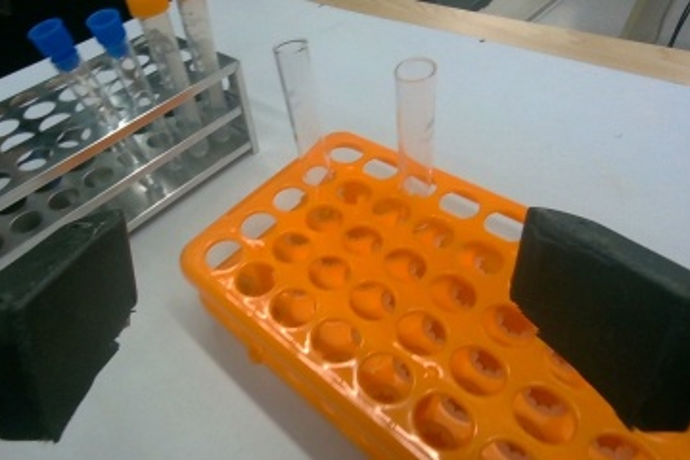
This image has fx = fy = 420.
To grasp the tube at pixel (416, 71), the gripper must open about 1.4 centimeters.
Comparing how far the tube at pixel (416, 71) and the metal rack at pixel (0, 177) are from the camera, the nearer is the tube.
